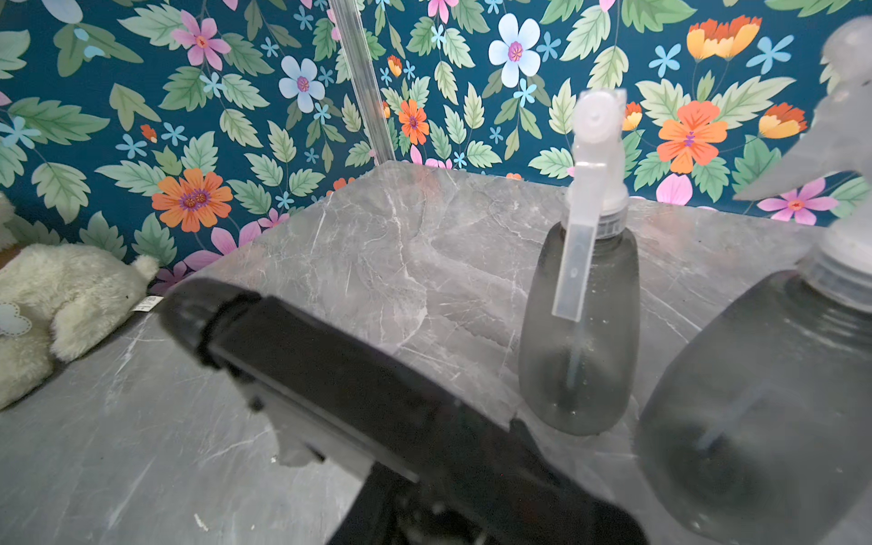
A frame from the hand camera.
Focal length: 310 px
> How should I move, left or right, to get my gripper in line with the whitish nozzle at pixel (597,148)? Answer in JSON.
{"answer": "right"}
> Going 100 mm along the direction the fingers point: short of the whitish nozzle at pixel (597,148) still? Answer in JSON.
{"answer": false}
